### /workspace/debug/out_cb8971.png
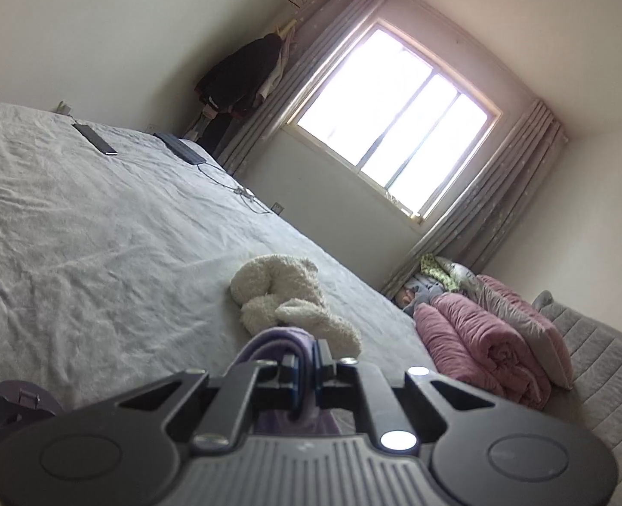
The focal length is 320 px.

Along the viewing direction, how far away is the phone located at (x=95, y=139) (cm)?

73.4

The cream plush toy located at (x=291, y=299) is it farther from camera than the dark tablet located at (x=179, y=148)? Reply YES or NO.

NO

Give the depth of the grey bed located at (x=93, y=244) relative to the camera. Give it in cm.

39.6

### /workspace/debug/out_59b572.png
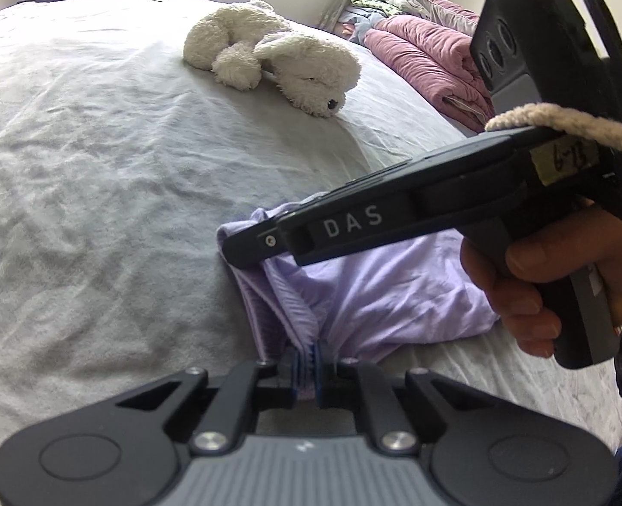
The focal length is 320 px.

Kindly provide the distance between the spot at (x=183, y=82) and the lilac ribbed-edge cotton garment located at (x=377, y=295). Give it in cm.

34.3

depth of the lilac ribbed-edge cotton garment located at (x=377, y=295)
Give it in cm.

21.0

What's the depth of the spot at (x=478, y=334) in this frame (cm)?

25.4

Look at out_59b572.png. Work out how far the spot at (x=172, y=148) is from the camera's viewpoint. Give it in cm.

24.5

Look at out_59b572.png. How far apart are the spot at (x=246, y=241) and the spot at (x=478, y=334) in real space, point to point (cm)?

22.2

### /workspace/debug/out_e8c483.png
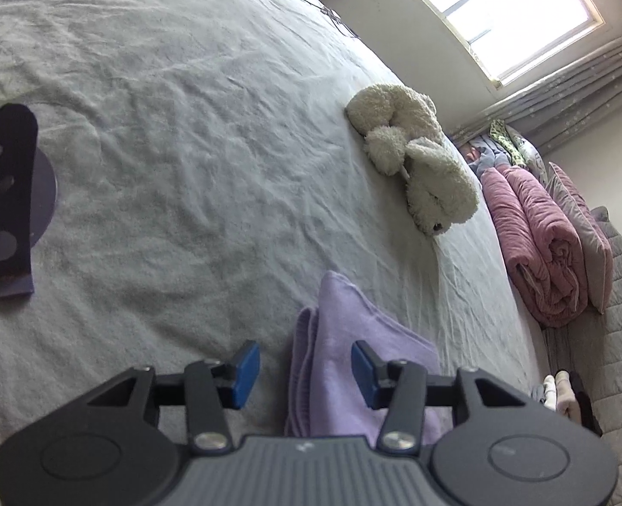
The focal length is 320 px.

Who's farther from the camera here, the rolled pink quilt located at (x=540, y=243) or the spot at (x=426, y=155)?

rolled pink quilt located at (x=540, y=243)

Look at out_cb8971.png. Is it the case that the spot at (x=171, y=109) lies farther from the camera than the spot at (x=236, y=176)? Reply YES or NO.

NO

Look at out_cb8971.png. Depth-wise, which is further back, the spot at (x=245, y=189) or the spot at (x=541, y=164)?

spot at (x=541, y=164)

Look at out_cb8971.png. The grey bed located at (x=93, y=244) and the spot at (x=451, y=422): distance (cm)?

48.9

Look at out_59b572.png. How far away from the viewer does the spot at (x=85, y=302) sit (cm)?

13.7

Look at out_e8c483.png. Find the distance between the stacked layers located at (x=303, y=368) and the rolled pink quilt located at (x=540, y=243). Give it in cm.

111.1

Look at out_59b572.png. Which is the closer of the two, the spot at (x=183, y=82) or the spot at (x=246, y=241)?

spot at (x=246, y=241)

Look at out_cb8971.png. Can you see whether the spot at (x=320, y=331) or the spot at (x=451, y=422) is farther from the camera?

spot at (x=320, y=331)

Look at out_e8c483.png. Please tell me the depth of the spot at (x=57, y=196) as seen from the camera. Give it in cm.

13.3

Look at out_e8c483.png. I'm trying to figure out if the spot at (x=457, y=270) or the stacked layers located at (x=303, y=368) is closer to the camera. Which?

stacked layers located at (x=303, y=368)

